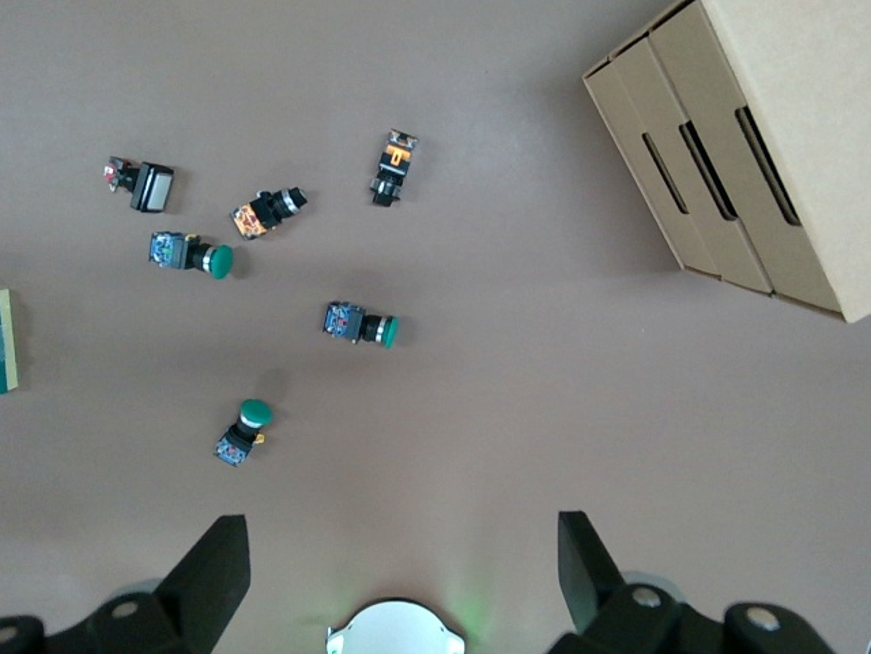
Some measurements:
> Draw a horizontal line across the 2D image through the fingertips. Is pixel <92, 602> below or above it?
In the 2D image, pixel <92, 602> is below the fingertips.
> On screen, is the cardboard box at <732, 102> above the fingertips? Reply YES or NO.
YES.
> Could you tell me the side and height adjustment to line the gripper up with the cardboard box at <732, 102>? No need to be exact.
Shift it 20 cm to the right and 18 cm up.
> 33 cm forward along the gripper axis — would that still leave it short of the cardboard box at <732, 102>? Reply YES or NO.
NO
